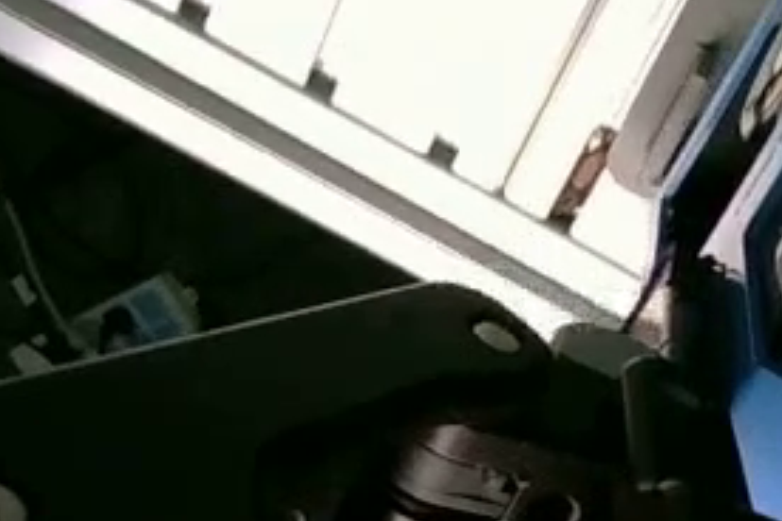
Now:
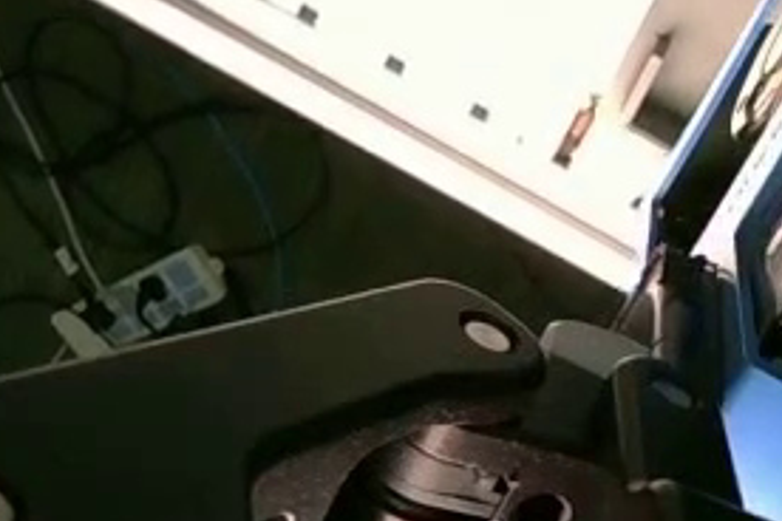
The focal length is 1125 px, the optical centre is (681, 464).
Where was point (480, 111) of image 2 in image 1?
[444, 153]
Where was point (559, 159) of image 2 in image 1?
[558, 218]
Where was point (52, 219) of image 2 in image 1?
[7, 244]
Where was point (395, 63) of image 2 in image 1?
[322, 84]
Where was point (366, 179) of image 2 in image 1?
hidden
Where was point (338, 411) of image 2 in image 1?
on the gripper
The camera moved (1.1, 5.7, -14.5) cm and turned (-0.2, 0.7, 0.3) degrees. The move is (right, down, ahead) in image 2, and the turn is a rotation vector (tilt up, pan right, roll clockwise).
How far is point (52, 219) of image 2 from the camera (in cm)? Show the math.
In image 1: (7, 244)
Lens distortion: small
Corrected for the turn = (7, 244) rotated by (0.2, -0.7, -0.3) degrees = (-13, 242)
Disparity in x = -13 - 52 = -65 px
Pixels from centre = -13 - 681 = -694 px
Depth = (focal length * move right - pixels from centre * move ahead) / disparity = (1125 * 1.1 - (-694) * (-14.5)) / (-65) = (1237.5 - 10063) / (-65) = -8825.5 / (-65) = 135.8 cm
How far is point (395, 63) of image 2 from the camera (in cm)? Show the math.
In image 1: (322, 84)
Lens distortion: small
Corrected for the turn = (322, 84) rotated by (0.2, -0.7, -0.3) degrees = (304, 80)
Disparity in x = 304 - 395 = -91 px
Pixels from centre = 304 - 681 = -377 px
Depth = (focal length * move right - pixels from centre * move ahead) / disparity = (1125 * 1.1 - (-377) * (-14.5)) / (-91) = (1237.5 - 5466.5) / (-91) = -4229 / (-91) = 46.5 cm
